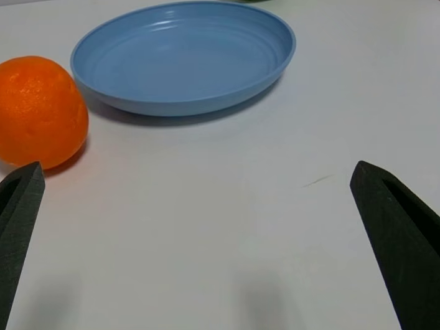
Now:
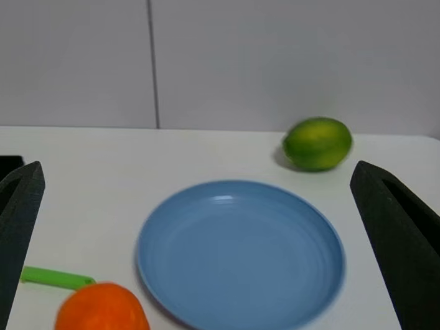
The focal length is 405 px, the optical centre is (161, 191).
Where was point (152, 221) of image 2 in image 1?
[87, 43]
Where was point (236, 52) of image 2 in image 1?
out of view
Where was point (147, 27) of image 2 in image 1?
out of view
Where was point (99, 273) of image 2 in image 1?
hidden
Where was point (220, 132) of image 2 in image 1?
out of view
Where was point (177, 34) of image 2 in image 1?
out of view
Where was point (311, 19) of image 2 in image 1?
out of view
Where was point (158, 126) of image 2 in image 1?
out of view
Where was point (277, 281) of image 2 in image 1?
[226, 74]
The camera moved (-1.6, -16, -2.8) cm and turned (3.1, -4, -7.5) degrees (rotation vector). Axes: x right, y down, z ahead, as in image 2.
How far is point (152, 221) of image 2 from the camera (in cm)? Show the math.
Match in image 1: (87, 43)
Lens distortion: small
With the camera's turn undone = (87, 43) rotated by (-3.1, 4, 7.5) degrees = (135, 62)
Disparity in y = 62 − 221 = -159 px
Pixels from centre = 62 − 191 = -129 px
Depth = (focal length × move down − pixels from centre × move ahead) ÷ disparity = (405 × (-16) − (-129) × (-2.8)) ÷ (-159) = (-6480 − 361.2) ÷ (-159) = -6841.2 ÷ (-159) = 43.0 cm
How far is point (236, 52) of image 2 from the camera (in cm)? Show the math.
Match in image 1: out of view, so can't triangulate
Depth ≈ 52.4 cm
